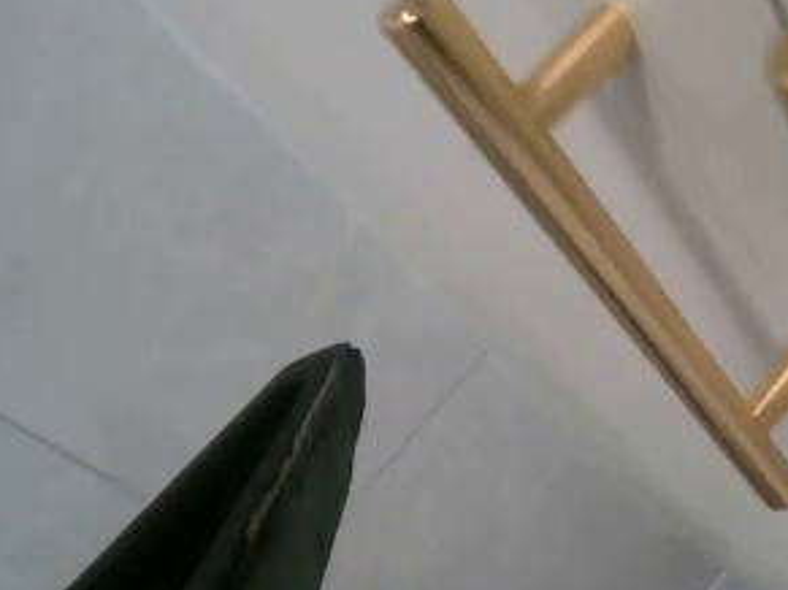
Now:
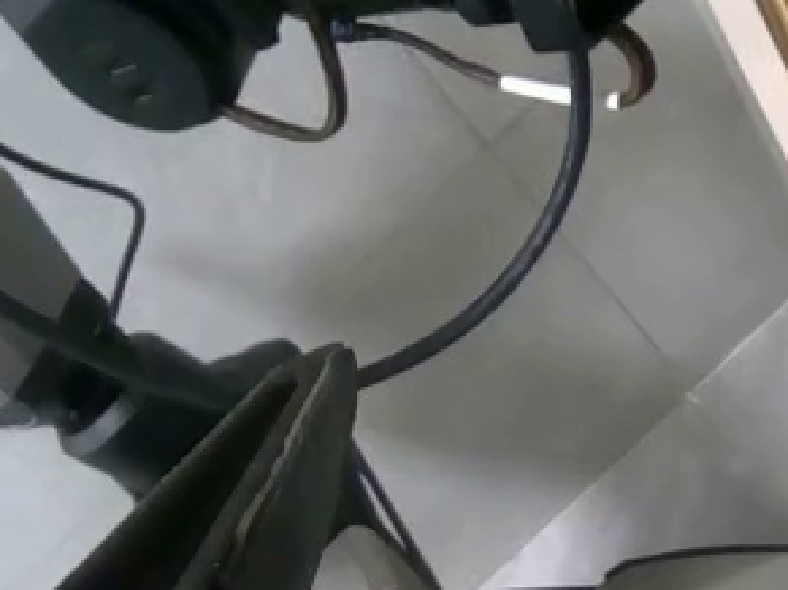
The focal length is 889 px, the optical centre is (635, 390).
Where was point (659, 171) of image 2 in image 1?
[494, 555]
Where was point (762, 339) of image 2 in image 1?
out of view
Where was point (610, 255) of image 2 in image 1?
out of view
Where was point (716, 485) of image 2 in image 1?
out of view
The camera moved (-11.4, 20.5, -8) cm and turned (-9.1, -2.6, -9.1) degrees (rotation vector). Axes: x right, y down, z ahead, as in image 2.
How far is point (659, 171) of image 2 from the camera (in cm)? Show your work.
Match in image 1: (494, 555)
Lens distortion: small
With the camera's turn undone = (494, 555) rotated by (9.1, 2.6, 9.1) degrees = (524, 391)
Shift in y = 391 - 171 = 220 px
Pixels from centre = 391 - 390 = 1 px
Depth = (focal length * move down - pixels from centre * move ahead) / shift = (889 * 20.5 - 1 * (-8)) / 220 = (18224.5 - (-8)) / 220 = 18232.5 / 220 = 82.9 cm
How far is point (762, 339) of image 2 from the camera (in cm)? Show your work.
Match in image 1: out of view, so can't triangulate
Depth ~ 97.1 cm
